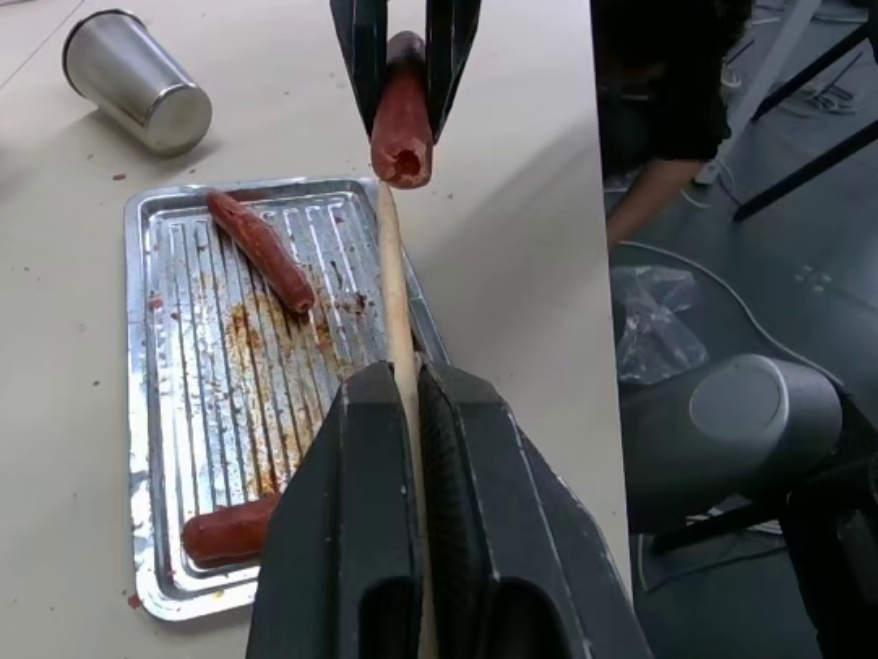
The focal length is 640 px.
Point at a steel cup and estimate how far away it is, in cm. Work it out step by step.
Pixel: (135, 83)
Edges: (76, 24), (195, 143)
Span in the image = sqrt((195 - 76)^2 + (143 - 24)^2) = 168 px
Physical span: about 10.1 cm
Distance from the camera = focal length * physical span / span in the image = 640 * 10.1 / 168 = 38.5 cm
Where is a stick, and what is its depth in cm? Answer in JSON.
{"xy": [393, 284], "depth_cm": 12.1}
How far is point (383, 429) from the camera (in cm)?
7.3
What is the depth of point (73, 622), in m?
0.223
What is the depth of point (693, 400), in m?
0.430
